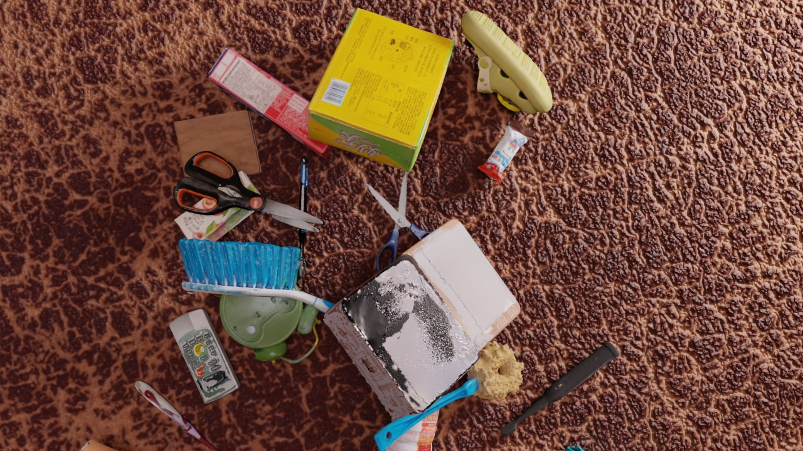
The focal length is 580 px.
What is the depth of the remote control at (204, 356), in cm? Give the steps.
Edge pixels: (185, 313), (223, 396)
Real size across the line of sight ≈ 13.5 cm
Apparent size = √((223 - 185)² + (396 - 313)²) = 91 px
Depth = focal length · real size / apparent size = 580 · 13.5 / 91 = 86.0 cm
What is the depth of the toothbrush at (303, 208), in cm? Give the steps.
Edge pixels: (304, 155), (301, 277)
Real size across the line of sight ≈ 18.5 cm
Apparent size = √((304 - 301)² + (277 - 155)²) = 122 px
Depth = focal length · real size / apparent size = 580 · 18.5 / 122 = 88.0 cm
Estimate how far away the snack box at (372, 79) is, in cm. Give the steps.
Edge pixels: (401, 22), (354, 154)
Real size across the line of sight ≈ 20.1 cm
Apparent size = √((401 - 354)² + (154 - 22)²) = 140 px
Depth = focal length · real size / apparent size = 580 · 20.1 / 140 = 83.3 cm
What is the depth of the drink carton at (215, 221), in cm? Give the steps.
Edge pixels: (185, 237), (254, 186)
Real size across the line of sight ≈ 12.9 cm
Apparent size = √((254 - 185)² + (237 - 186)²) = 86 px
Depth = focal length · real size / apparent size = 580 · 12.9 / 86 = 87.0 cm
